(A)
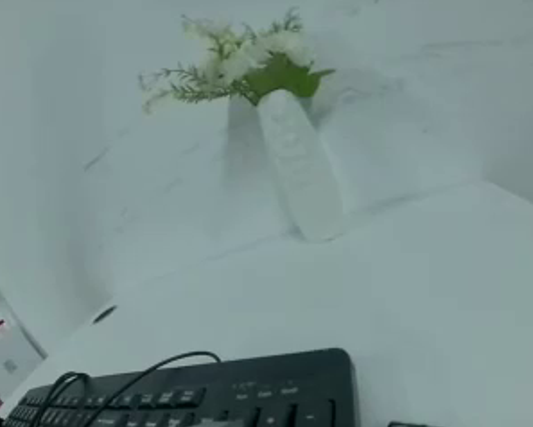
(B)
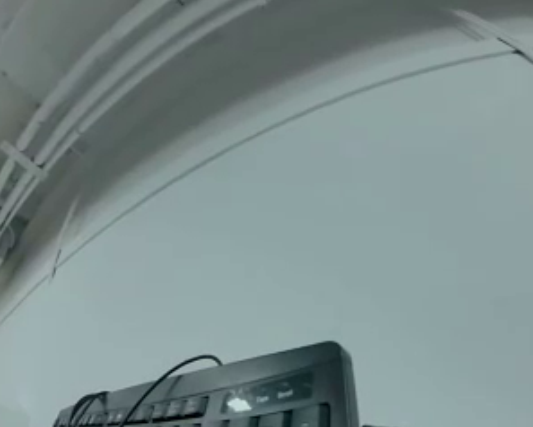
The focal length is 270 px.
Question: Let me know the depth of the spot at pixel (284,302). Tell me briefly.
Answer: 55.1 centimetres, roughly.

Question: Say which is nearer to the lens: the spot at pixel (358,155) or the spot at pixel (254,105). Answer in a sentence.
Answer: The spot at pixel (358,155) is nearer the lens.

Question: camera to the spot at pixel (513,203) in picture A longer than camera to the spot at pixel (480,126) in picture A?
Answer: Nope

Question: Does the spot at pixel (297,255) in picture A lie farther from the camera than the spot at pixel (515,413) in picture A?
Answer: Yep

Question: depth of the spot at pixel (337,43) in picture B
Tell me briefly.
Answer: Depth: 143.8 centimetres.

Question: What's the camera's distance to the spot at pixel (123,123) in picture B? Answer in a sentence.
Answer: It's roughly 195.8 centimetres from the lens.

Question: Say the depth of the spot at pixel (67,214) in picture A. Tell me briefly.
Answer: 68.2 centimetres or so.

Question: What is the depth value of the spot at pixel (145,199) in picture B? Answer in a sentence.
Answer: The depth is 125.8 centimetres.

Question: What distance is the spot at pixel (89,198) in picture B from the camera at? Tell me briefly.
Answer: Estimated at 203.1 centimetres.

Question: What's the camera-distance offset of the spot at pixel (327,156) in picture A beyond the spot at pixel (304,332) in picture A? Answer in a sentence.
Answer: The gap is 23.3 centimetres.

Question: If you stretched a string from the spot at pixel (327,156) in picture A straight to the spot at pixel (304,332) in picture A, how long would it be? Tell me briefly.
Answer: Around 30.6 centimetres.

